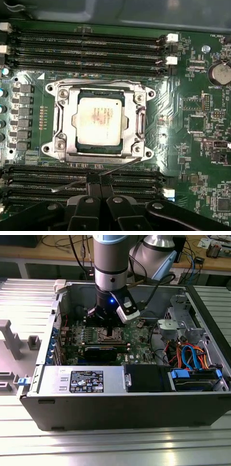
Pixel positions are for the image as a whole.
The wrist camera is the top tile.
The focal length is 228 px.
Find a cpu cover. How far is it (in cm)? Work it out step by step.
Pixel: (64, 122)
Opposite edges: (53, 119), (144, 123)
Size in the image = √((144 - 53)² + (123 - 119)²) = 91 px
Real size ≈ 8.2 cm
Depth = focal length × real size / size in the image = 228 × 8.2 / 91 = 20.5 cm
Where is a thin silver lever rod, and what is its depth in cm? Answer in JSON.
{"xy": [69, 185], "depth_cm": 20.3}
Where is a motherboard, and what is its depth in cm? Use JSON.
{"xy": [200, 128], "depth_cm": 21.3}
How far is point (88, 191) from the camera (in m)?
0.13
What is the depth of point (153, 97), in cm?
21.2
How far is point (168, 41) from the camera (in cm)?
20.1
